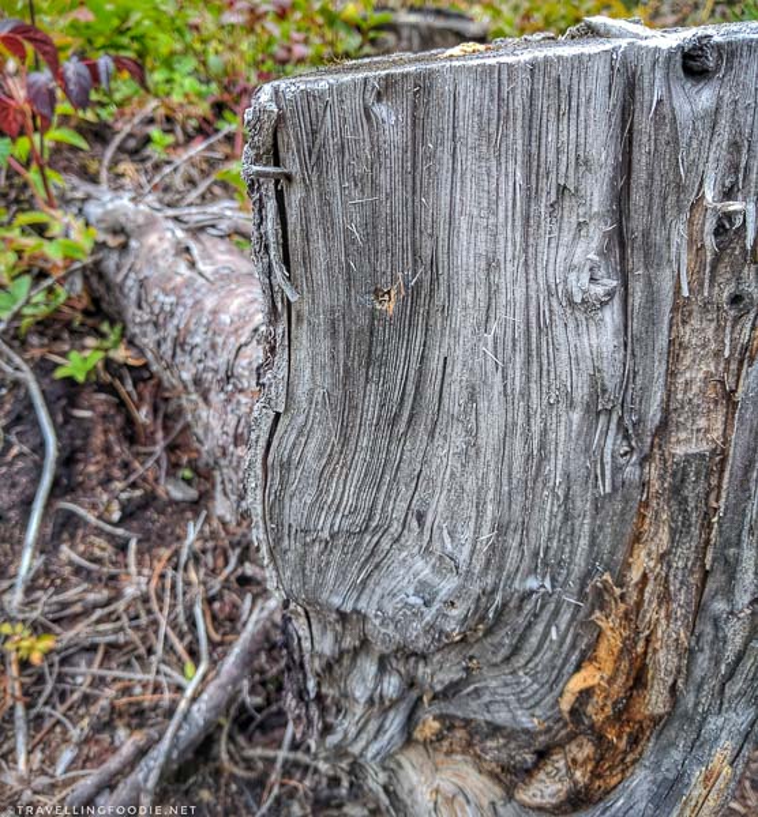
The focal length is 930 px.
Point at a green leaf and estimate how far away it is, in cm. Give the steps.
Position in the image: (79, 365)
Edge pixels: (55, 377), (104, 351)
Apparent size = √((104 - 55)² + (377 - 351)²) = 55 px
True size ≈ 5.9 cm
Depth = focal length · true size / apparent size = 930 · 5.9 / 55 = 99.8 cm
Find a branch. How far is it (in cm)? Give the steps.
Position in the image: (201, 710)
Edge pixels: (127, 805), (274, 601)
Apparent size = √((274 - 127)² + (805 - 601)²) = 251 px
True size ≈ 22.8 cm
Depth = focal length · true size / apparent size = 930 · 22.8 / 251 = 84.5 cm
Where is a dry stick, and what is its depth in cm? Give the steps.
Position in the image: (182, 707)
Edge pixels: (149, 805), (201, 593)
Apparent size = √((201 - 149)² + (805 - 593)²) = 218 px
True size ≈ 19.3 cm
Depth = focal length · true size / apparent size = 930 · 19.3 / 218 = 82.3 cm
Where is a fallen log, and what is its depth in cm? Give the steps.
Position in the image: (187, 317)
Edge pixels: (132, 198), (241, 505)
Apparent size = √((241 - 132)² + (505 - 198)²) = 326 px
True size ≈ 33.0 cm
Depth = focal length · true size / apparent size = 930 · 33.0 / 326 = 94.1 cm
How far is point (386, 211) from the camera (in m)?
0.577
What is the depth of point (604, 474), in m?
0.605
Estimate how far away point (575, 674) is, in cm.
65.2
